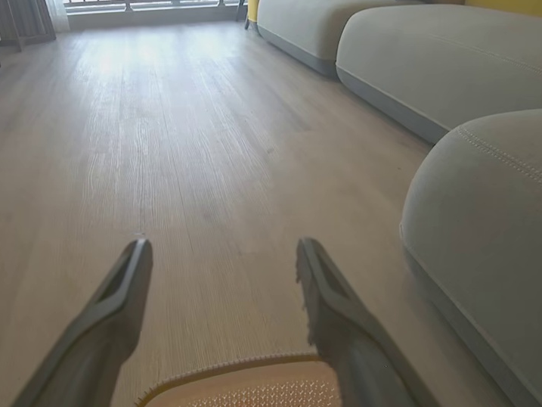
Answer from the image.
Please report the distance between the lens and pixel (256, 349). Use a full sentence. From the viewpoint of this photo, pixel (256, 349) is 0.630 m away.
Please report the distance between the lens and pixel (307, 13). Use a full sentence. From the viewpoint of this photo, pixel (307, 13) is 1.872 m away.
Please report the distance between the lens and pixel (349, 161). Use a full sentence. From the viewpoint of this photo, pixel (349, 161) is 1.185 m away.
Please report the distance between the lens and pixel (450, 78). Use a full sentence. From the viewpoint of this photo, pixel (450, 78) is 1.095 m away.
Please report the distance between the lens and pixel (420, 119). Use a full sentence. From the viewpoint of this photo, pixel (420, 119) is 1.236 m away.
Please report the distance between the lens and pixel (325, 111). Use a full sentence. From the viewpoint of this photo, pixel (325, 111) is 1.509 m away.
